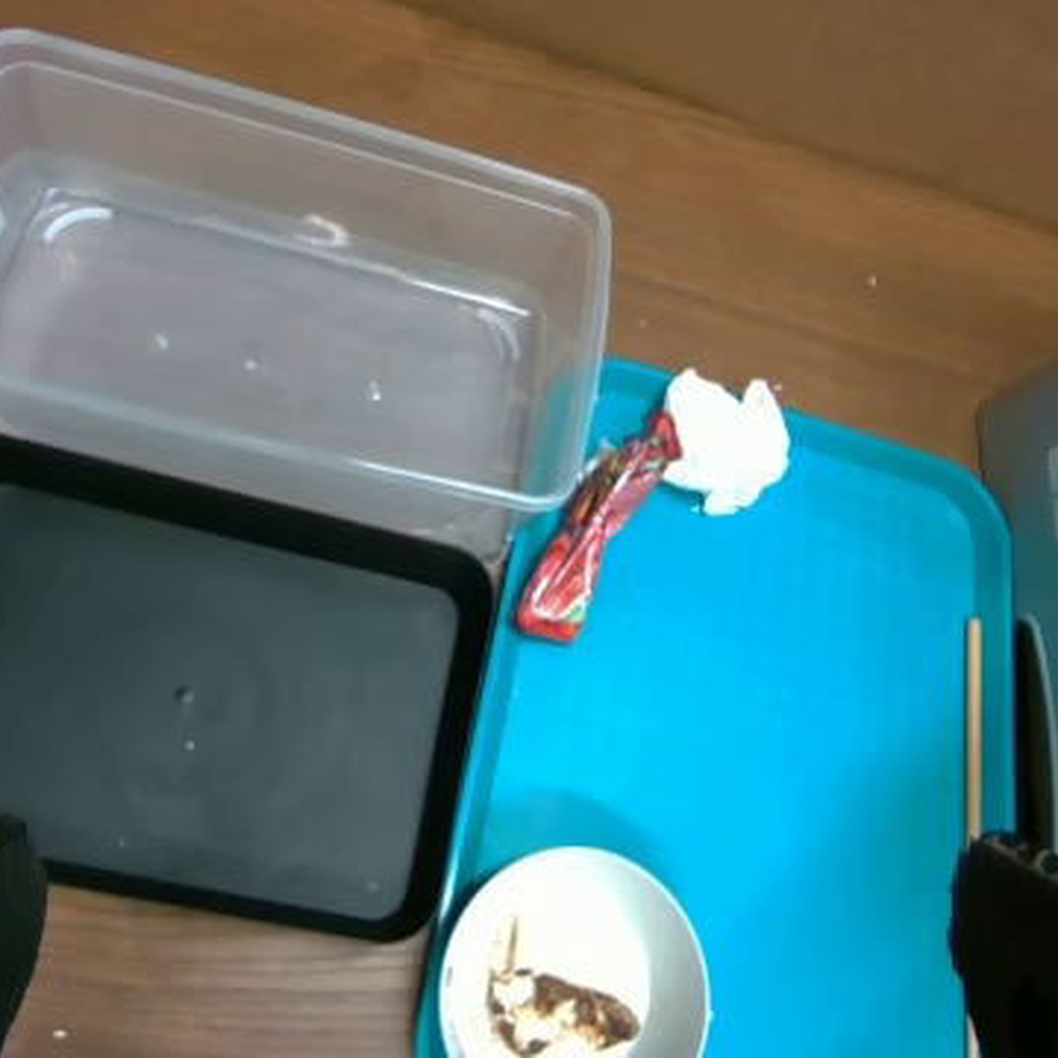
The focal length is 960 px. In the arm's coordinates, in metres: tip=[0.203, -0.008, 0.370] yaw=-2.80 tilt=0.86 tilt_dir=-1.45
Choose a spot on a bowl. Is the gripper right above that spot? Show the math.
Bowl: at (606, 936)
Going straight down, the gripper lands at: (289, 899)
Offset right in the image: about 0.146 m
Offset up in the image: about -0.015 m
Image right, in the arm's axes = (cos(yaw), sin(yaw)) = (cos(-2.80), sin(-2.80)) = (-0.942, -0.335)
Image up, in the arm's axes = (-sin(yaw), cos(yaw)) = (0.335, -0.942)
Move = offset right * image right + offset up * image up = 0.146 * (-0.942, -0.335) + (-0.015) * (0.335, -0.942) = (-0.143, -0.035) m
New position = tip + move = (0.203, -0.008) + (-0.143, -0.035) = (0.060, -0.043) m
Distance to move = sqrt((-0.143)^2 + (-0.035)^2) = 0.147 m
Lined up (within 0.02 m)? 0.147 >= 0.02, so no
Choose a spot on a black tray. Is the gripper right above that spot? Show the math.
Black tray: at (163, 662)
Going straight down, the gripper lands at: (289, 899)
Offset right in the image: about -0.069 m
Offset up in the image: about 0.105 m
Image right, in the arm's axes = (cos(yaw), sin(yaw)) = (cos(-2.80), sin(-2.80)) = (-0.942, -0.335)
Image up, in the arm's axes = (-sin(yaw), cos(yaw)) = (0.335, -0.942)
Move = offset right * image right + offset up * image up = -0.069 * (-0.942, -0.335) + 0.105 * (0.335, -0.942) = (0.100, -0.076) m
New position = tip + move = (0.203, -0.008) + (0.100, -0.076) = (0.303, -0.084) m
Distance to move = sqrt(0.100^2 + (-0.076)^2) = 0.126 m
Lined up (within 0.02 m)? 0.126 >= 0.02, so no
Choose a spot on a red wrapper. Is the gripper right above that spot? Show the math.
Red wrapper: at (562, 589)
Going straight down, the gripper lands at: (289, 899)
Offset right in the image: about 0.124 m
Offset up in the image: about 0.152 m
Image right, in the arm's axes = (cos(yaw), sin(yaw)) = (cos(-2.80), sin(-2.80)) = (-0.942, -0.335)
Image up, in the arm's axes = (-sin(yaw), cos(yaw)) = (0.335, -0.942)
Move = offset right * image right + offset up * image up = 0.124 * (-0.942, -0.335) + 0.152 * (0.335, -0.942) = (-0.066, -0.185) m
New position = tip + move = (0.203, -0.008) + (-0.066, -0.185) = (0.137, -0.193) m
Distance to move = sqrt((-0.066)^2 + (-0.185)^2) = 0.196 m
Lined up (within 0.02 m)? 0.196 >= 0.02, so no
